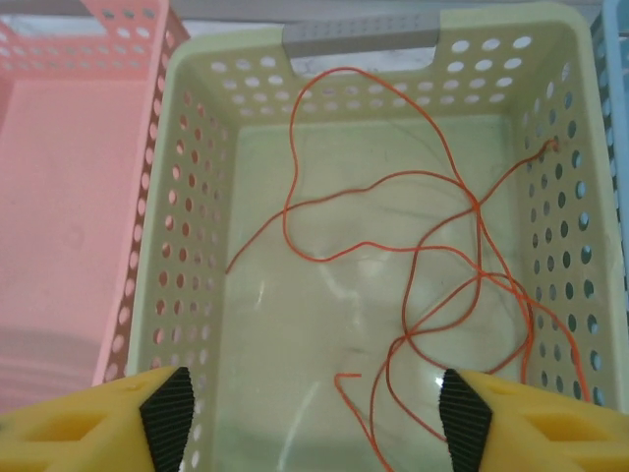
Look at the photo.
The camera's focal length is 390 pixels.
- Suppose the blue basket at (610, 29) gets flicked horizontally so it leaves the picture as soon as possible. Does it go left or right?
- right
- To reach the blue basket at (610, 29) from the image centre, should the gripper move towards or away from the image's right edge?
- towards
